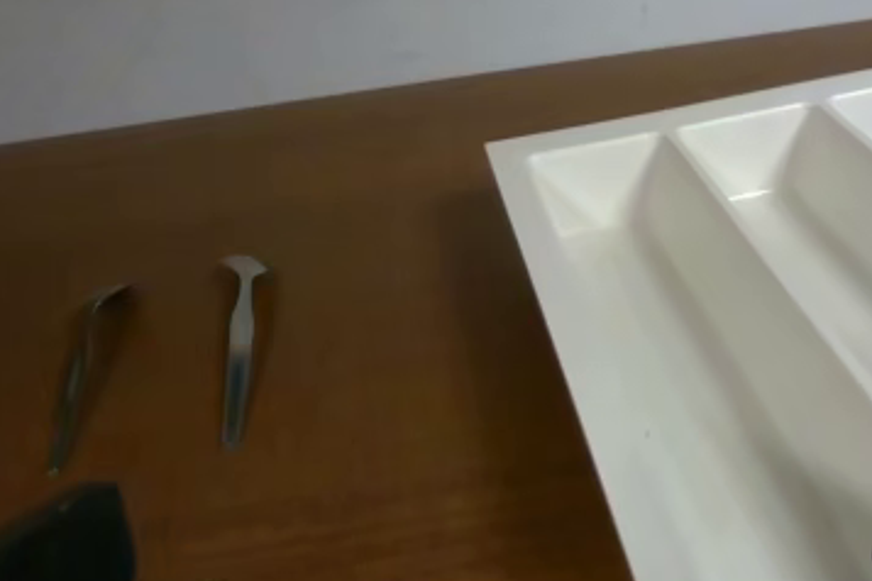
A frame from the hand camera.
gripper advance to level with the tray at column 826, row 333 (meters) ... 0.159
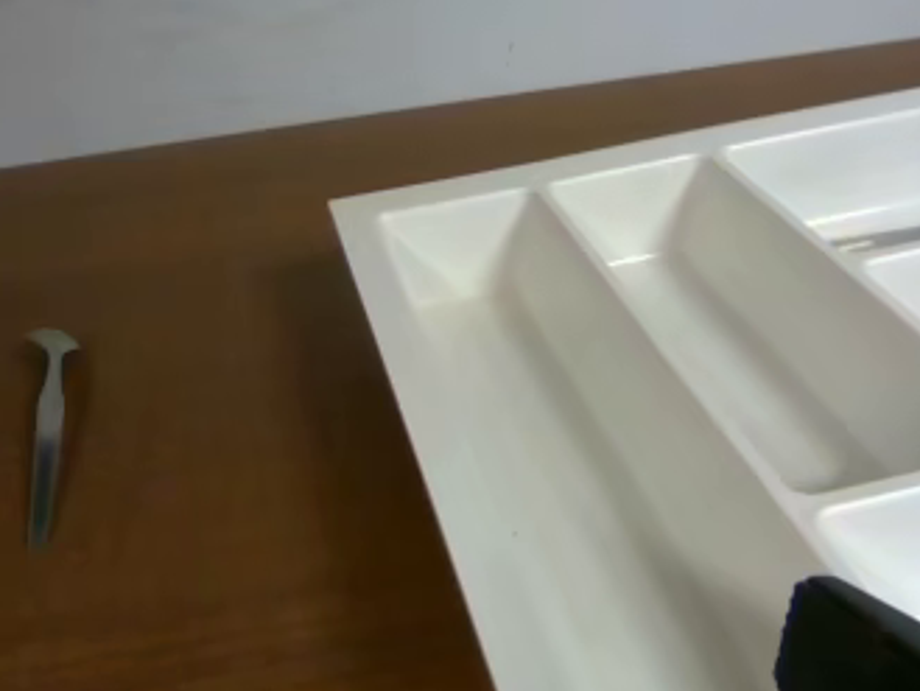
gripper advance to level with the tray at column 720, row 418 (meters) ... 0.159
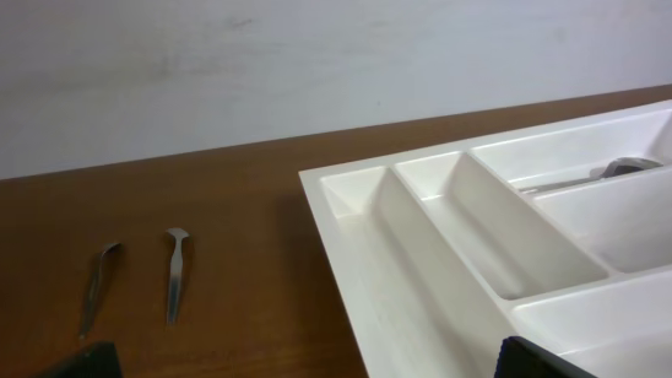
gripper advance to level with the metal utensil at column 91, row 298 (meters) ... 0.219
